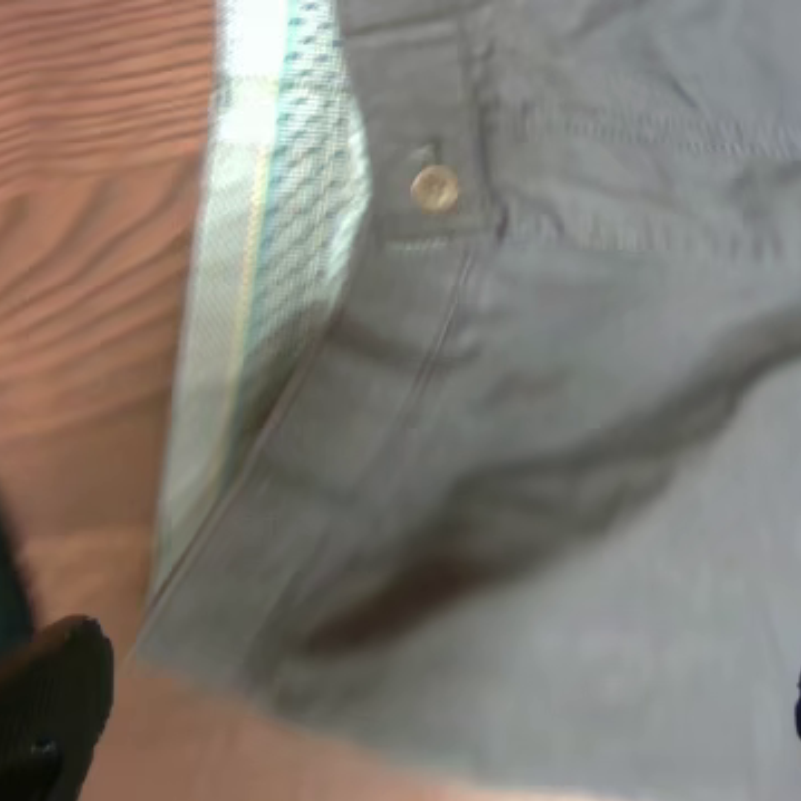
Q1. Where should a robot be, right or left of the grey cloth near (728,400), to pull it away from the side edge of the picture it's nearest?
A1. Left

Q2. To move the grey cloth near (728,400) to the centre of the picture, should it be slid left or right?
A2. Left

